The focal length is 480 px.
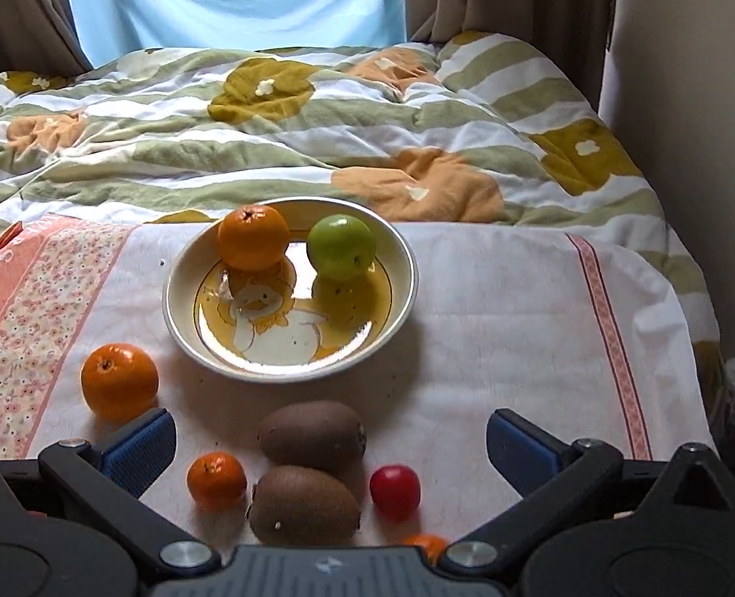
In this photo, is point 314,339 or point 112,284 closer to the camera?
point 314,339

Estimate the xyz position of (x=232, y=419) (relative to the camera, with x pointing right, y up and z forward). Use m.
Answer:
(-0.093, -0.085, 0.326)

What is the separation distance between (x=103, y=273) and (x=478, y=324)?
1.157 ft

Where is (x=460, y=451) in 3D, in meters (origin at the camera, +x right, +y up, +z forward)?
(0.063, -0.101, 0.310)

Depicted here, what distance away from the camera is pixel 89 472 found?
0.072 metres

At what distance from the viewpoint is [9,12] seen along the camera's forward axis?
108.6cm

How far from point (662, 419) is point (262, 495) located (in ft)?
0.942

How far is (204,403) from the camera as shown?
33.4cm

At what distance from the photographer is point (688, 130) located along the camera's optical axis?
0.881 meters

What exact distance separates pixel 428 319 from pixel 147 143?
0.777 meters

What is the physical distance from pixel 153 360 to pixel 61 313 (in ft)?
0.416

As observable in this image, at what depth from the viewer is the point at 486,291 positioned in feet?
1.338

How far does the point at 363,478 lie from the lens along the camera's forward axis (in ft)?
0.977

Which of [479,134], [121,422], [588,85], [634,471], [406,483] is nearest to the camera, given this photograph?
[634,471]

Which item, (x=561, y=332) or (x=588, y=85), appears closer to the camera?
(x=561, y=332)

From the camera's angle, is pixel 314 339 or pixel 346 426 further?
pixel 314 339

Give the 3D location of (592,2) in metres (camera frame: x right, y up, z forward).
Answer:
(0.665, 0.839, 1.098)

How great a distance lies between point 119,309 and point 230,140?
599 millimetres

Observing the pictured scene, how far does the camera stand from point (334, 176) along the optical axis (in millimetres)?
804

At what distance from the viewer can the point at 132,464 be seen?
0.098 metres

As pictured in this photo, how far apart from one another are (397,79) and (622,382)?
0.963m

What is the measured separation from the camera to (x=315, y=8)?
136.7cm

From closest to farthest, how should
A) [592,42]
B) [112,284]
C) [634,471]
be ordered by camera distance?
[634,471] → [112,284] → [592,42]
